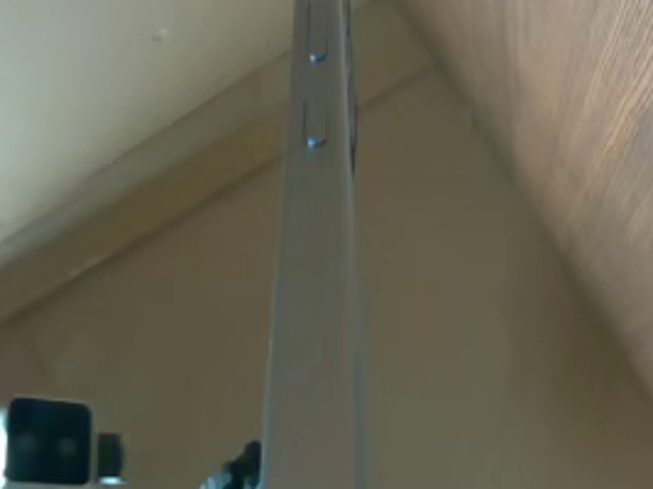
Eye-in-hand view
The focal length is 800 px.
nearest pick (the point at (392, 196), the point at (30, 40)) = point at (30, 40)
estimated 3D distance, the point at (189, 11) to the point at (617, 155) (centimeters) = 46.6
the point at (233, 419) observed depth (centimeters) = 89.2
more remote of the point at (617, 155) and the point at (189, 11) = point at (189, 11)
the point at (443, 50)–the point at (233, 419) distance (centimeters) = 46.3
the point at (443, 50) depth estimate (centimeters) = 82.7
the point at (644, 272) distance from viewpoint (centimeters) = 57.9
